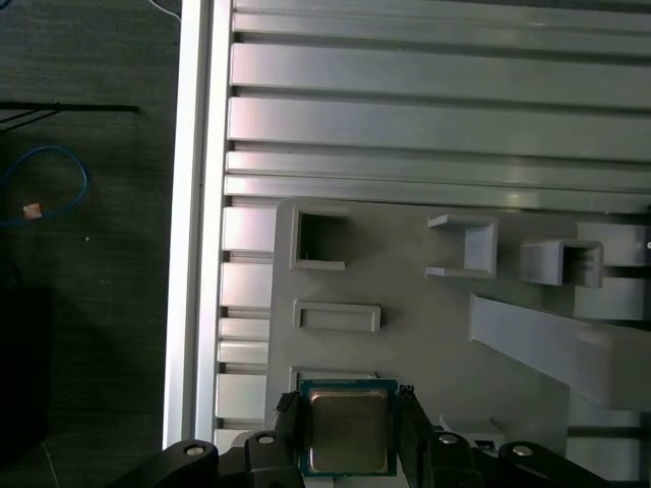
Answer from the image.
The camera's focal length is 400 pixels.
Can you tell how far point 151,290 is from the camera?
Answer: 44.1in
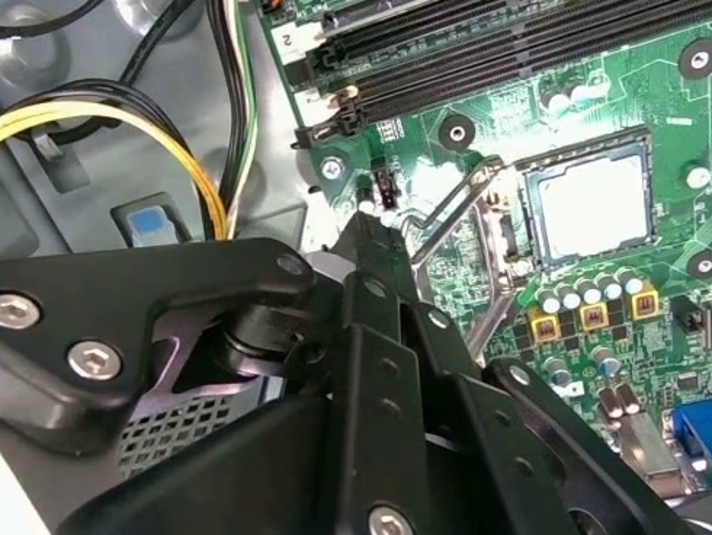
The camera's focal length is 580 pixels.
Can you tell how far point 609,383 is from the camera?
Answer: 9.6in
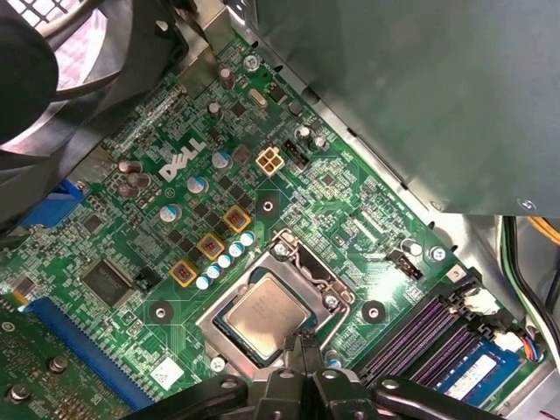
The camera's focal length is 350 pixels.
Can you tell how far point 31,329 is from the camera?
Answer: 6.0in
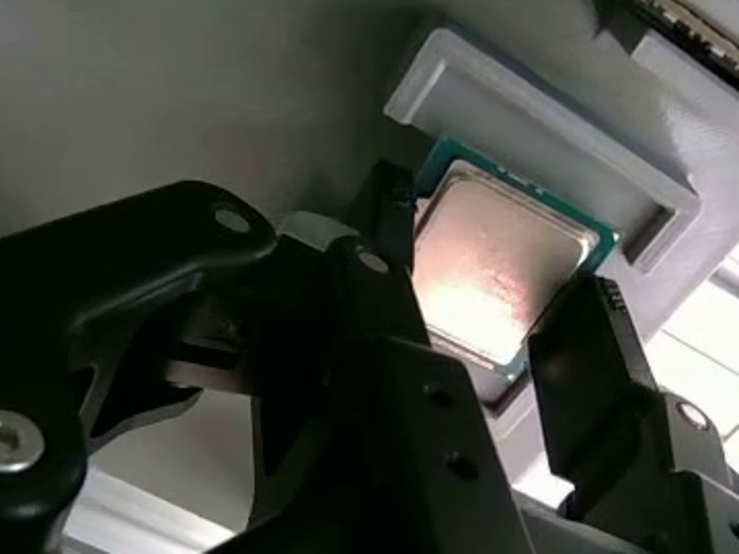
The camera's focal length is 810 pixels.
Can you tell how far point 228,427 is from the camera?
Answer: 7.5in
